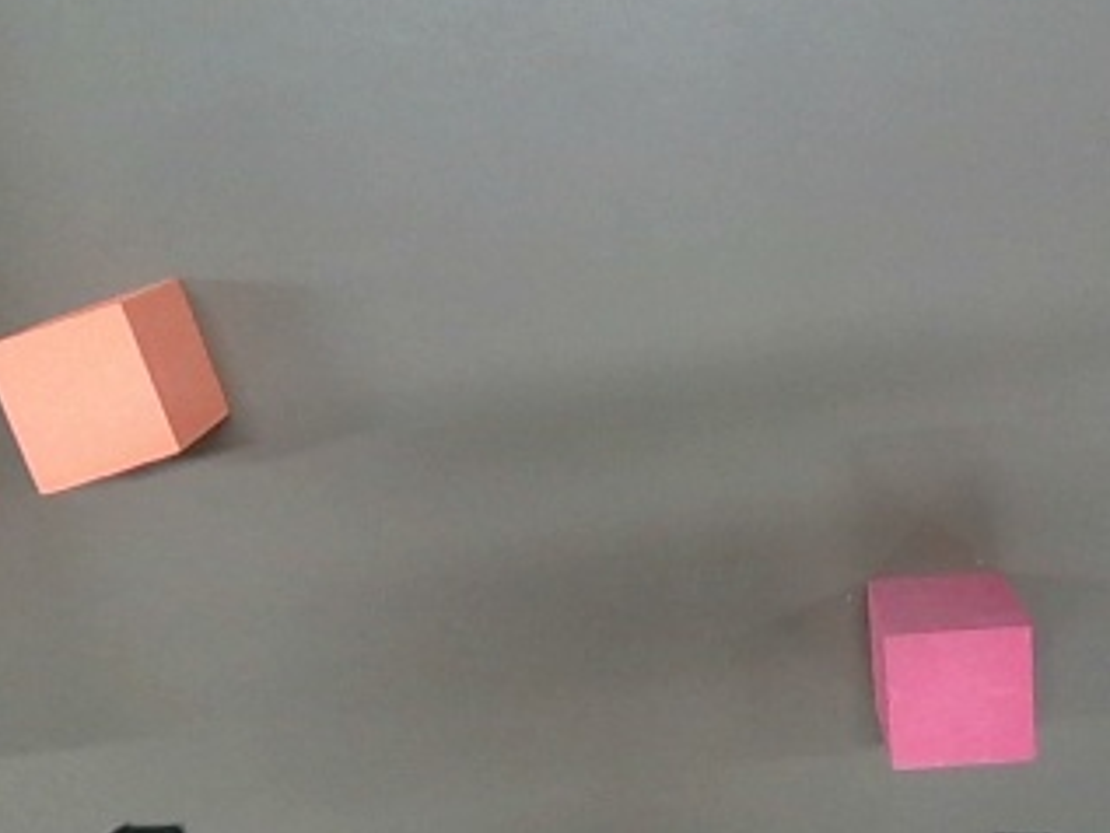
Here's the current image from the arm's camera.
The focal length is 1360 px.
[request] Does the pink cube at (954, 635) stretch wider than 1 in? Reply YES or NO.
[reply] YES.
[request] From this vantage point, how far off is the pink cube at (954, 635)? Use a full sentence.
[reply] The scene depth at the pink cube at (954, 635) is 20.8 in.
